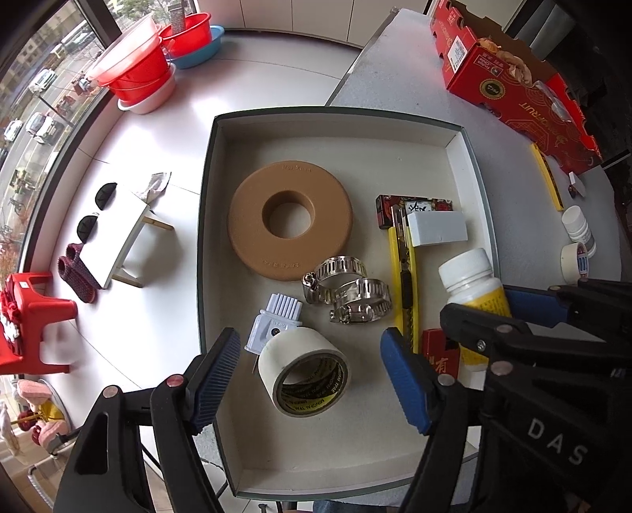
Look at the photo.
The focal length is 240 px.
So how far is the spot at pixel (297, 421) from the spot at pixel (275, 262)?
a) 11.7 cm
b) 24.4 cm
a
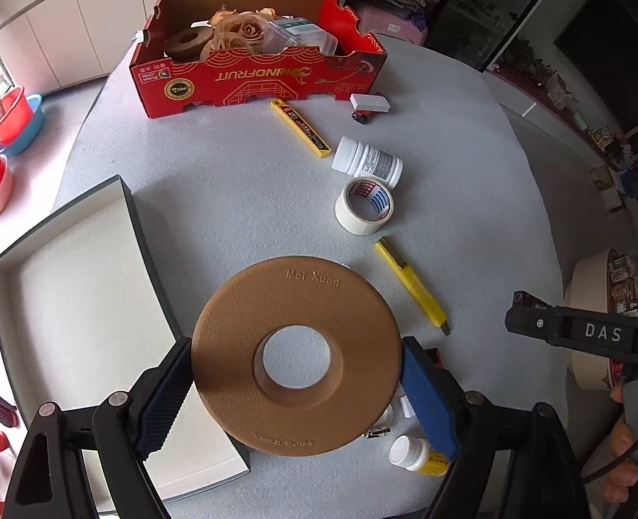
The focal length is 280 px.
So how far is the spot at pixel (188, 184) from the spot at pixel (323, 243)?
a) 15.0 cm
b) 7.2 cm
a
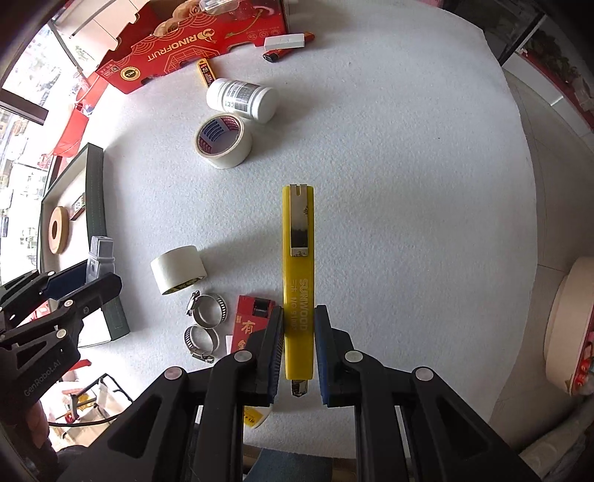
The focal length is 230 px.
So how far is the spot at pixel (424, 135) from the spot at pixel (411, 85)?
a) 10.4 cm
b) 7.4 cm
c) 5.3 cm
b
